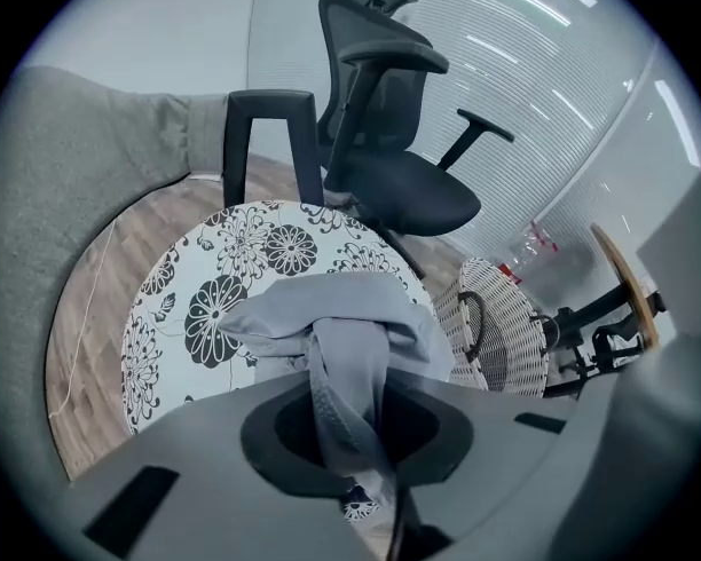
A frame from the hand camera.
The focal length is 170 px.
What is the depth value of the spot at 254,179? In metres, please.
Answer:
1.067 metres
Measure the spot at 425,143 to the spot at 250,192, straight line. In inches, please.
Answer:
43.6 inches
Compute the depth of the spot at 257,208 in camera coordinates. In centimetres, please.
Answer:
23.1 centimetres
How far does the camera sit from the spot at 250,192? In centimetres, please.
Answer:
97.8 centimetres
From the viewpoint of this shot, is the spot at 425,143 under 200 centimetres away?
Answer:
Yes
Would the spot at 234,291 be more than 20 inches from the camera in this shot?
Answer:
No
